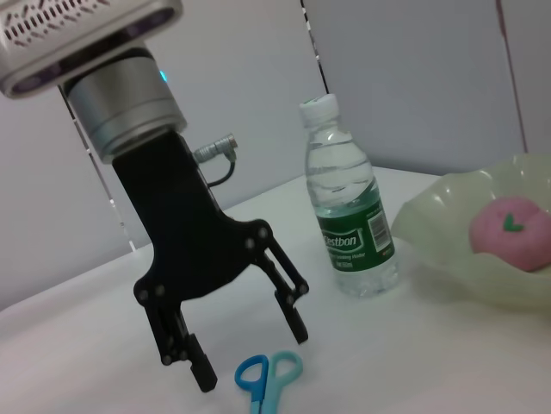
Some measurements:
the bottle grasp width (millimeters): 59
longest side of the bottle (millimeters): 178
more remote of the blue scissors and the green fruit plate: green fruit plate
